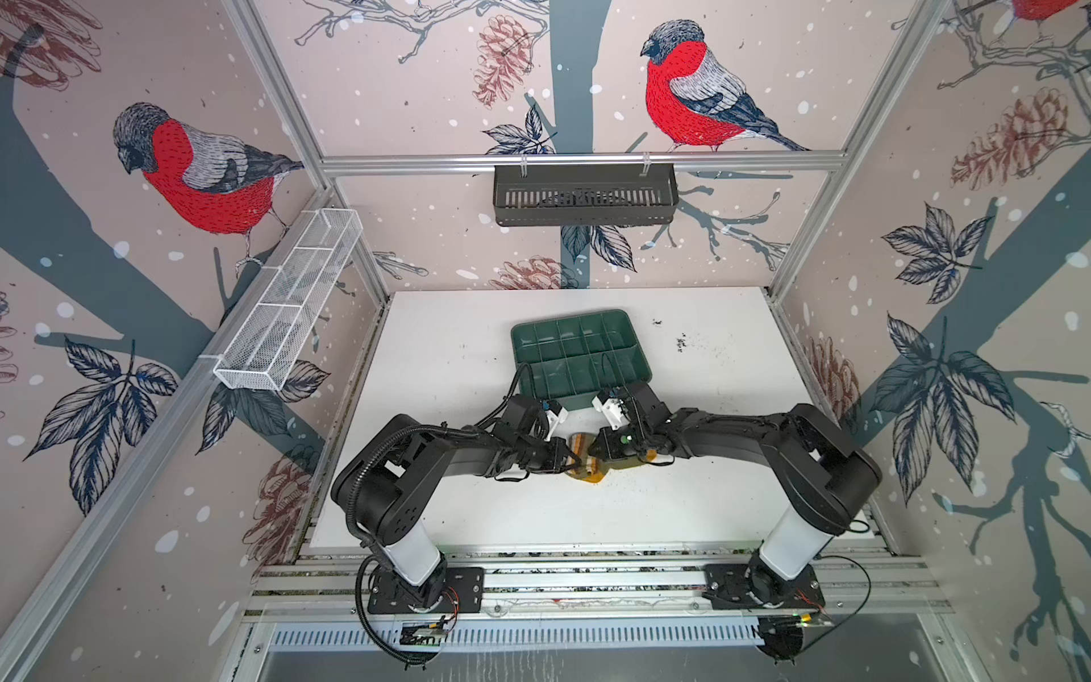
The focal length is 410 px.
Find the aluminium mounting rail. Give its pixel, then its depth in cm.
(862, 581), 67.8 cm
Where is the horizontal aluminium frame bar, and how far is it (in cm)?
(771, 161), 93.2 cm
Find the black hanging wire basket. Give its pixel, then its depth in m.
(523, 195), 0.952 m
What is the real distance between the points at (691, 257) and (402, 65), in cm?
85.0
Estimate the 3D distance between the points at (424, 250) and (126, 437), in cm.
71.8
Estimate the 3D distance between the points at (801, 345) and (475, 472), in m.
0.965
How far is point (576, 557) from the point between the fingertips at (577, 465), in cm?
17.3
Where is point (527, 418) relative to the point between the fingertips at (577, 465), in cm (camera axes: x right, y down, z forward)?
-9.9, -12.6, -11.6
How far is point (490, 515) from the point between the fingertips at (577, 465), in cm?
20.3
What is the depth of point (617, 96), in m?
0.873
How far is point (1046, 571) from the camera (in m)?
0.572
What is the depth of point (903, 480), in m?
0.813
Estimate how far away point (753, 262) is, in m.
1.198
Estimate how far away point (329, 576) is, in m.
0.774
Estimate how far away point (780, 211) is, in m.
1.064
